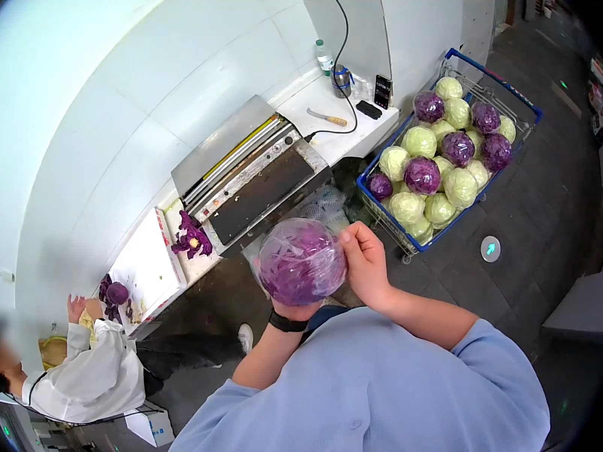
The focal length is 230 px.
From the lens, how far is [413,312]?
0.298 metres

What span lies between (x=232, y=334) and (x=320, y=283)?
1.571 meters

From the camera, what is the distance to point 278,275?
0.279m

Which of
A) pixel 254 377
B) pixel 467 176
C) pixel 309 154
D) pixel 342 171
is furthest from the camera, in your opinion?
pixel 342 171

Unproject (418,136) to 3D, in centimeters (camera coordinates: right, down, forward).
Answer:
(40.9, -30.4, 69.0)

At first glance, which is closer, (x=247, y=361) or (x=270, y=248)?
(x=270, y=248)

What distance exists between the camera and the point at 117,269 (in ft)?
3.459

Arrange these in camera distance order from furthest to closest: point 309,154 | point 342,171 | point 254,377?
1. point 342,171
2. point 309,154
3. point 254,377

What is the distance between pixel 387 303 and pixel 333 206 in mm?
958

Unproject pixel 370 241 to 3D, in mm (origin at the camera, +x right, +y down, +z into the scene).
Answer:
(96, 22, 314)

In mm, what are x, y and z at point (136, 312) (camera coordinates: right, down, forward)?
(-834, 455, 905)

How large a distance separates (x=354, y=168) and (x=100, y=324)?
1507 millimetres

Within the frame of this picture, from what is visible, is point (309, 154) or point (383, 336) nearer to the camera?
point (383, 336)

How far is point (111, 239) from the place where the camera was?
92.6 cm

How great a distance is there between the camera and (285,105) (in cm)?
95.8

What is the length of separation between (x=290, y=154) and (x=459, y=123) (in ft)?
2.132

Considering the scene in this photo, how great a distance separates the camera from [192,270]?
90.5 centimetres

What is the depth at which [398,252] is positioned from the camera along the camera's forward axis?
1.405 m

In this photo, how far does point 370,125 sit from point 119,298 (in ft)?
4.729

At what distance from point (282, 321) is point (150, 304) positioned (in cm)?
88.0

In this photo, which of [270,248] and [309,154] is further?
[309,154]

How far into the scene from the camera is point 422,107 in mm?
661

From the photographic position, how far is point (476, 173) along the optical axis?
24.13 inches
